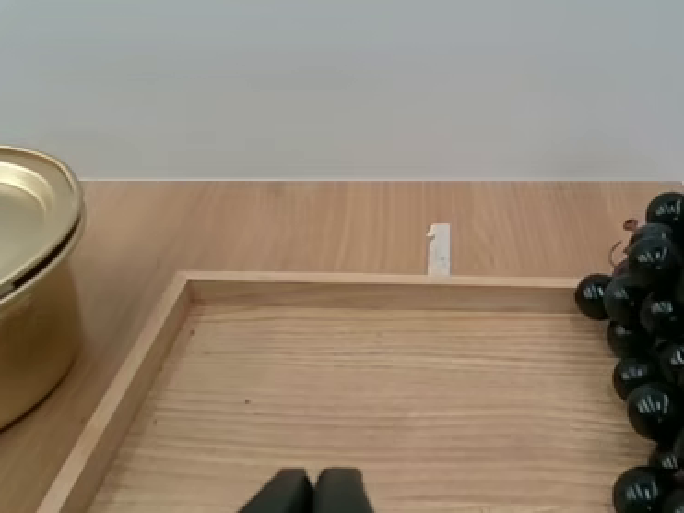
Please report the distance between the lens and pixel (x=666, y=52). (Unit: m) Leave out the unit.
0.417
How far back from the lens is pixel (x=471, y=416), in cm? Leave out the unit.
28.5
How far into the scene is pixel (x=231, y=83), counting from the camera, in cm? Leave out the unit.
46.7
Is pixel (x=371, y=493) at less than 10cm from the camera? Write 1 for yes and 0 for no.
0
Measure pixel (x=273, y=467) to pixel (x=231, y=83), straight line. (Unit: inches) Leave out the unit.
10.9
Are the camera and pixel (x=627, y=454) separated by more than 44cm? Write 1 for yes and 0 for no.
0
